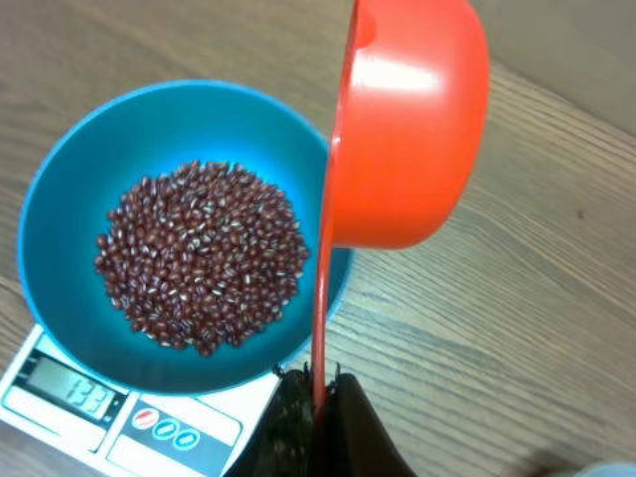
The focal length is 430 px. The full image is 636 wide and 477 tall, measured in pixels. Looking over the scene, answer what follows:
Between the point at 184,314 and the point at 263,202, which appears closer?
the point at 184,314

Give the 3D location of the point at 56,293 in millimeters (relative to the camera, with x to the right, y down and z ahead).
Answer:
(-132, 28, 221)

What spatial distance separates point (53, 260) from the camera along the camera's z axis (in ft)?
0.75

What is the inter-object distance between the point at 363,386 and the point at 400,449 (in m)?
0.05

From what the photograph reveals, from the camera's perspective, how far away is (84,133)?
23.1 cm

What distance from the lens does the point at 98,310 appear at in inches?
9.53

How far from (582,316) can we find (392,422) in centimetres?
17.7

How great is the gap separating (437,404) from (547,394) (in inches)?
3.43

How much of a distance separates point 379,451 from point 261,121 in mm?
225

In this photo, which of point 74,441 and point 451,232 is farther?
point 451,232

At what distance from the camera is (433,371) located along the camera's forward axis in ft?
1.03

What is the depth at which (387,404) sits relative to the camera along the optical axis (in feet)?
1.00

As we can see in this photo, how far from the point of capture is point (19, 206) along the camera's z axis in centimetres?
31.7

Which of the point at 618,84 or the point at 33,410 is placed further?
the point at 618,84

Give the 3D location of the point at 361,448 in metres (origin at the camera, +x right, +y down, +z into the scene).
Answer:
(0.006, 0.030, 0.061)

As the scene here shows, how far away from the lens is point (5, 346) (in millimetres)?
292

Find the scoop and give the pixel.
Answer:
[408, 126]

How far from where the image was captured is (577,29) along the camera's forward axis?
0.42 metres
